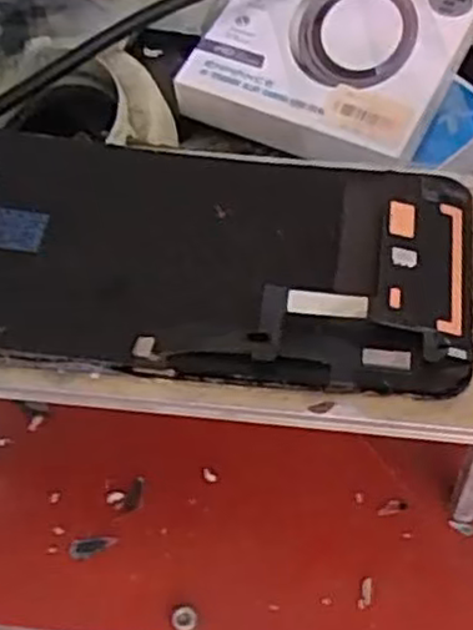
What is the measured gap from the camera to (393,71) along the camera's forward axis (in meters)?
0.36

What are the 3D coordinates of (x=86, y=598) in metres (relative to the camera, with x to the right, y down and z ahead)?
(-0.039, 0.075, 0.223)

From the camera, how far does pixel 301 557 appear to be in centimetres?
22.5

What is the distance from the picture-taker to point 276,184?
23.0 centimetres

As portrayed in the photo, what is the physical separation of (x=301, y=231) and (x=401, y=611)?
0.10 m

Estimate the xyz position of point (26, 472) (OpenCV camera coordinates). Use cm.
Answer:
(-5.9, 4.5, 24.6)

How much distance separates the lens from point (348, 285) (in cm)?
19.6

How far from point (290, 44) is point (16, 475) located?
227 millimetres

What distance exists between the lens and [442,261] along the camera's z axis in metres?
0.20

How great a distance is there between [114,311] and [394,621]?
0.347ft

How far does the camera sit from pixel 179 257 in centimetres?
21.3

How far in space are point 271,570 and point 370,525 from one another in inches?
1.17

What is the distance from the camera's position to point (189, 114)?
390 mm

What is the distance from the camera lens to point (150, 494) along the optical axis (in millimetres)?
239

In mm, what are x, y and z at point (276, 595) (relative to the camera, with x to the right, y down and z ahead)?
(11, 74, 219)

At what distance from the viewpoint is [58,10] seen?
15.50 inches
